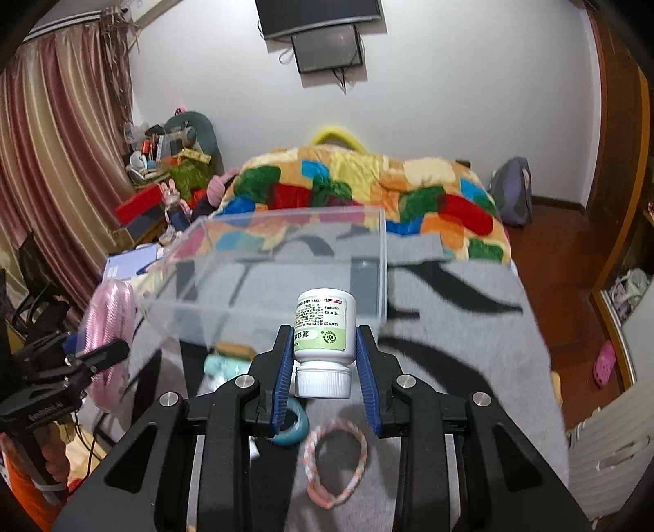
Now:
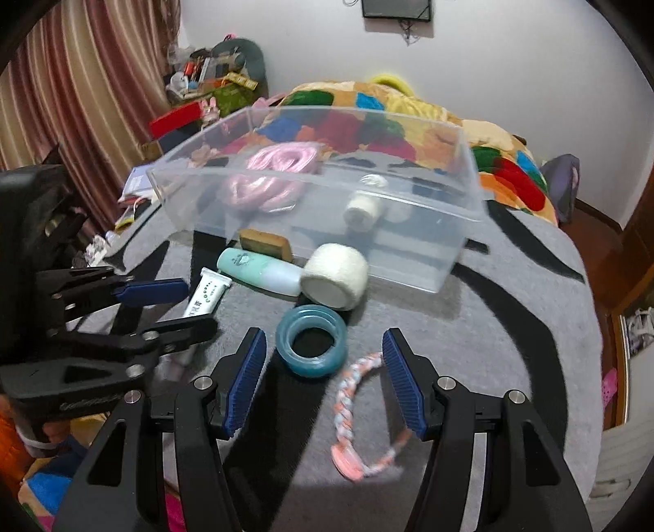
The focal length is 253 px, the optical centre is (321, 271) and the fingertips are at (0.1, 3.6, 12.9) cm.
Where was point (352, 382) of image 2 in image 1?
[312, 444]
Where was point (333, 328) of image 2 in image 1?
[296, 409]
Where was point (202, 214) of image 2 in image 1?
[182, 324]
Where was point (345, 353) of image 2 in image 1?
[306, 426]
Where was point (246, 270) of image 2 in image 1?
[225, 373]
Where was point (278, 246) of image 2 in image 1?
[245, 352]
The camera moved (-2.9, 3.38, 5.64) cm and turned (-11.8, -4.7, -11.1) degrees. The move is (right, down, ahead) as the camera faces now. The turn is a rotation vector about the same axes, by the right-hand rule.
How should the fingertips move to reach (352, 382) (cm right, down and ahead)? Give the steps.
Same point in image 1: (312, 444)
Lens distortion: too large to triangulate
Estimated depth: about 11.7 cm
Right of the camera: about 1.5 cm
Down from the camera: about 5.5 cm
Offset = (right, down, depth) - fingertips = (1.5, 5.5, 11.7) - (0.1, 3.6, 12.9) = (1.4, 1.9, -1.2) cm
Would the fingertips close on that exact spot? maybe
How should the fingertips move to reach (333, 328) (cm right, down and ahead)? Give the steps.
Same point in image 1: (296, 409)
Lens distortion: too large to triangulate
Estimated depth: about 13.8 cm
Right of the camera = (x - centre x) * depth / focal length = (333 - 321) * 13.8 / 253 = 0.7 cm
Down from the camera = (y - centre y) * depth / focal length = (328 - 271) * 13.8 / 253 = 3.1 cm
Offset = (right, down, depth) - fingertips = (0.7, 3.1, 13.8) - (0.1, 3.6, 12.9) = (0.6, -0.5, 0.9) cm
Would the fingertips close on that exact spot? maybe
